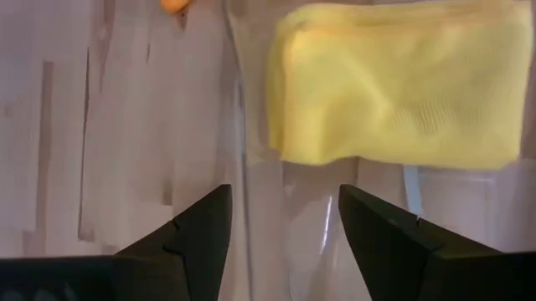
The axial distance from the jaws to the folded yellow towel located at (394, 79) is 2.4 in.
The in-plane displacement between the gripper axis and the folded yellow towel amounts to 2.4 in to the right and 1.6 in up.
